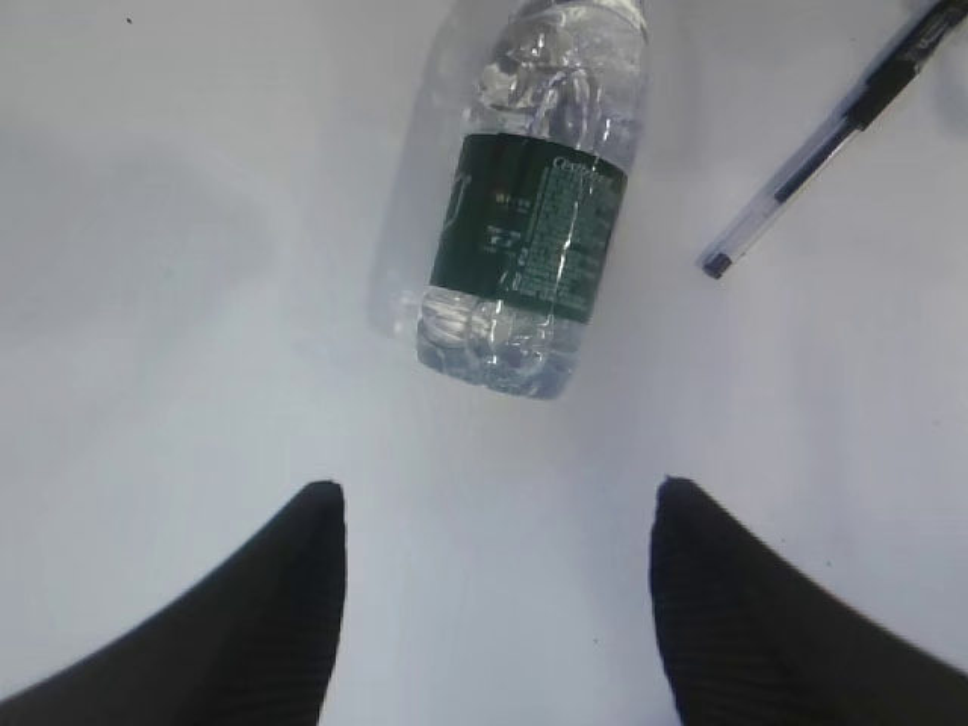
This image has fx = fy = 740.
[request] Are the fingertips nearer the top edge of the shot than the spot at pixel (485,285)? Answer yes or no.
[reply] no
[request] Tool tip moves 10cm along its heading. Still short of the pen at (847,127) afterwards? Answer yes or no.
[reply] yes
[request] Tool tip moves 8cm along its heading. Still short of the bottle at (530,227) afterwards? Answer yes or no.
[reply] yes
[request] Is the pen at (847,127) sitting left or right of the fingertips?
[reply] right
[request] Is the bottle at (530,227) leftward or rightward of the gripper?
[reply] right
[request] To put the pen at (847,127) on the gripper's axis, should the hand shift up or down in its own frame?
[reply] up
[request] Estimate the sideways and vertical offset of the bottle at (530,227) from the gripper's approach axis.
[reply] 1.1cm right, then 2.0cm up
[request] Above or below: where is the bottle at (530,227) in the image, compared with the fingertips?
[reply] above
